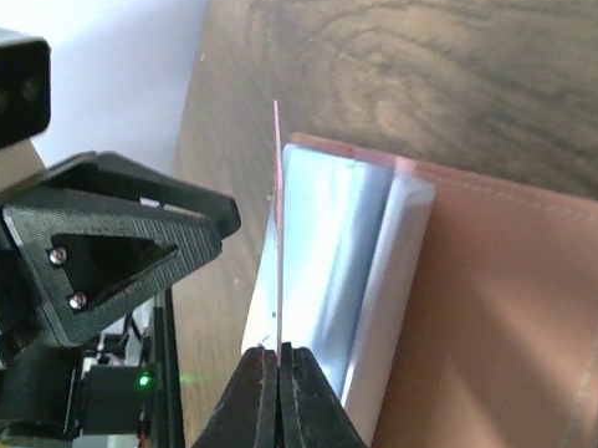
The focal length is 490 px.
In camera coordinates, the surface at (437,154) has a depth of 127 mm.
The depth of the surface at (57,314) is 195 mm.
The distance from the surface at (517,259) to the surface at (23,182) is 198 mm.
